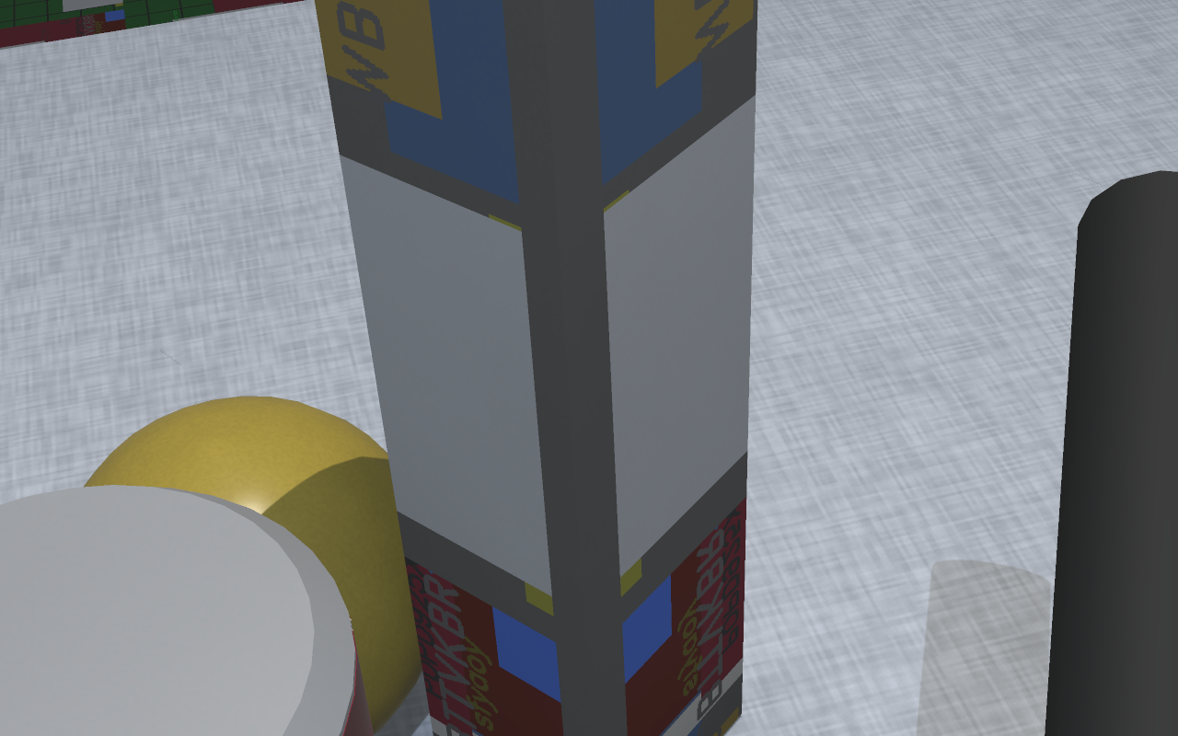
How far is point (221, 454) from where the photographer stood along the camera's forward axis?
0.289 metres

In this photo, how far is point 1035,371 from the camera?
0.405m

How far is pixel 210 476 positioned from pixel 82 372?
0.149 m

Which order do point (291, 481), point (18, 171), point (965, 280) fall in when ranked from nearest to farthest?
point (291, 481) < point (965, 280) < point (18, 171)

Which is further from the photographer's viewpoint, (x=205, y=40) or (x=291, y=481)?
(x=205, y=40)

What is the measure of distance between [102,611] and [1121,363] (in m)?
0.119

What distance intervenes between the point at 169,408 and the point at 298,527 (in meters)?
0.136

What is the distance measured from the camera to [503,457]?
249 mm

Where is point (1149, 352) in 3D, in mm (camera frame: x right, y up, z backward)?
(63, 2, -192)

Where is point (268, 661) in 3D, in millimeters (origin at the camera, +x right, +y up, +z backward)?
(-35, -32, -186)

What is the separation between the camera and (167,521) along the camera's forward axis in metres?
0.203

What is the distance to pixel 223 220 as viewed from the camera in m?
0.469

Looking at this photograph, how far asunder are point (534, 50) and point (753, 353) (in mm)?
224

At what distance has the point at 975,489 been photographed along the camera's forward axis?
0.375 meters

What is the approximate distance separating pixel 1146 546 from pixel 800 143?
0.321 meters

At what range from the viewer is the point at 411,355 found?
9.82 inches

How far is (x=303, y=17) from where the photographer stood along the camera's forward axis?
0.557 metres

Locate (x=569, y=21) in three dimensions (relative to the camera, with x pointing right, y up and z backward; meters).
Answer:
(-0.002, 0.040, -0.198)

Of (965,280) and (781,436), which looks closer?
(781,436)

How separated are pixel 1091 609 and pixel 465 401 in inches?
4.03

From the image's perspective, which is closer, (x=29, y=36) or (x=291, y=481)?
(x=291, y=481)

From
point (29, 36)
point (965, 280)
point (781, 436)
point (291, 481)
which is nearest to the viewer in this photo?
point (291, 481)

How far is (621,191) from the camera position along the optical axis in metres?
0.222
